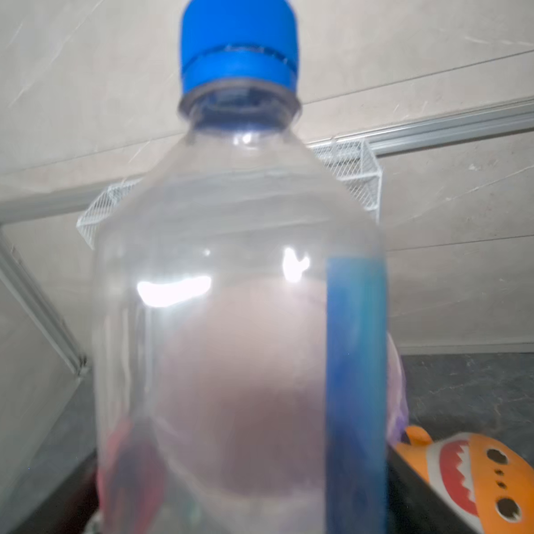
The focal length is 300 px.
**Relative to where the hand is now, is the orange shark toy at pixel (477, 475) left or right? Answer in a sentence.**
Compared with the jaws, the orange shark toy at pixel (477, 475) is off to the right.

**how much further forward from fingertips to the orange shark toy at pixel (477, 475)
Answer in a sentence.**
In the gripper's forward direction, the gap from the tips to the orange shark toy at pixel (477, 475) measures 159 millimeters.

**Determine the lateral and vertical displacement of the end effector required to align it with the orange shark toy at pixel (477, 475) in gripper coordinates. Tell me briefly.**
Move 289 millimeters to the right and 290 millimeters down.

